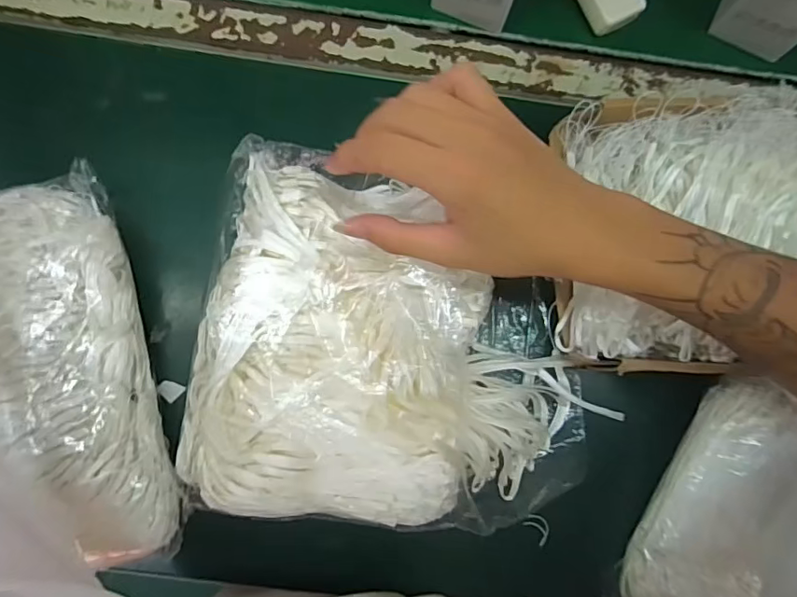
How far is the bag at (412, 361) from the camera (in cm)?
37.2
